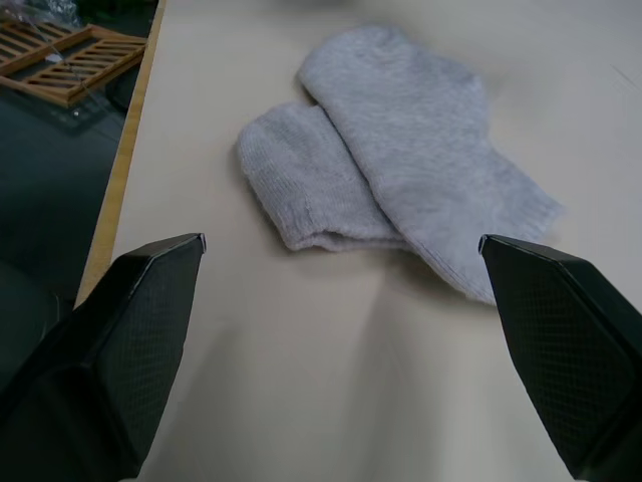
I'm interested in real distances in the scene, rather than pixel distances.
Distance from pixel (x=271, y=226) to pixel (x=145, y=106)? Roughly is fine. 0.09 m.
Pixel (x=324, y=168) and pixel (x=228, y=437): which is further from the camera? Pixel (x=324, y=168).
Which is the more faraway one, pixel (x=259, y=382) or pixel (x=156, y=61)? Pixel (x=156, y=61).
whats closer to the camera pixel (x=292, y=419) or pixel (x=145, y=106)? Pixel (x=292, y=419).
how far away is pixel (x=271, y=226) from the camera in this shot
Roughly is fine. 0.14 m.
